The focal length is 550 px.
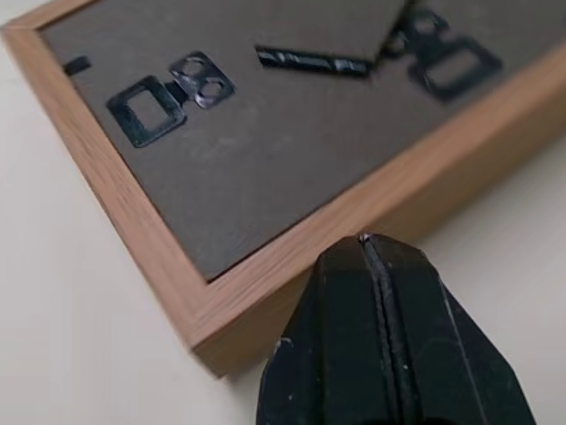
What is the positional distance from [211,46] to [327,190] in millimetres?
56

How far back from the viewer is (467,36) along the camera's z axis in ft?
0.436

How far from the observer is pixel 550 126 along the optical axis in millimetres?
131

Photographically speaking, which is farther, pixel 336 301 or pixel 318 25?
pixel 318 25

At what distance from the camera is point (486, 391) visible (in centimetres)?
6.2

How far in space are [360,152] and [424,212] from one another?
0.020 m

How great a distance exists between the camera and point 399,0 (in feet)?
0.465

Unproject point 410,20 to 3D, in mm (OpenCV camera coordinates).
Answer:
(33, -50, 138)

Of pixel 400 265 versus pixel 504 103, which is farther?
pixel 504 103

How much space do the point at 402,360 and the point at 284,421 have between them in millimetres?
15

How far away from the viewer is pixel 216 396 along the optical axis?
0.385 ft

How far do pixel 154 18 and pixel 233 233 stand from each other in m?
0.075

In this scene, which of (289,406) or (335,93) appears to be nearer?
(289,406)

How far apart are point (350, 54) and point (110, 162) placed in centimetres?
6.3

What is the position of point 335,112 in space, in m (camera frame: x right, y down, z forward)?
(0.012, -0.023, 0.125)

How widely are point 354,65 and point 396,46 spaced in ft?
0.041

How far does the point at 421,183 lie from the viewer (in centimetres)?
11.2

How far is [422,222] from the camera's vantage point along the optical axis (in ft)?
0.407

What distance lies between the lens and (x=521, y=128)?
122 millimetres

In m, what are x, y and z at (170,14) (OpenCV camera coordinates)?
(-0.031, -0.055, 0.152)

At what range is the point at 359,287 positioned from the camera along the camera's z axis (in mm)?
74
